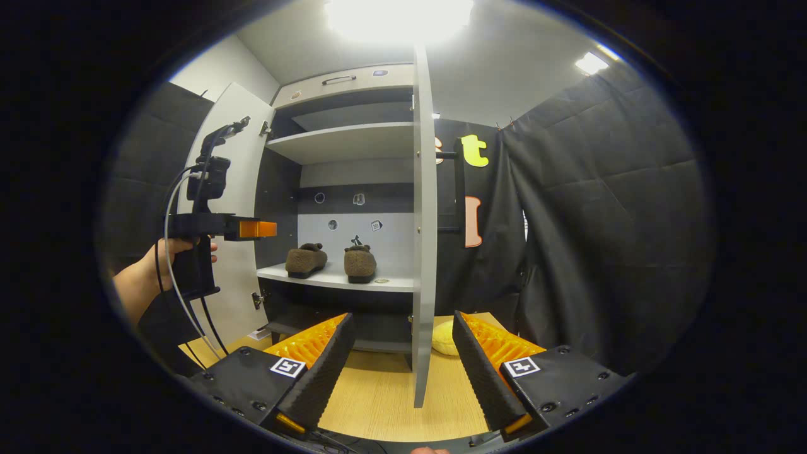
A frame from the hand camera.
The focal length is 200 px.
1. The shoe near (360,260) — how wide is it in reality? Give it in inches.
3.1 inches
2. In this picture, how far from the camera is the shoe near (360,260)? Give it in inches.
18.6 inches
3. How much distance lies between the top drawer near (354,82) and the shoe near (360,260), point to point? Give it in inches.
24.3 inches
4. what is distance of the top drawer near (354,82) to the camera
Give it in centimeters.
45.7 centimeters
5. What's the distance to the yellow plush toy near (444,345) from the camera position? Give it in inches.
20.7 inches
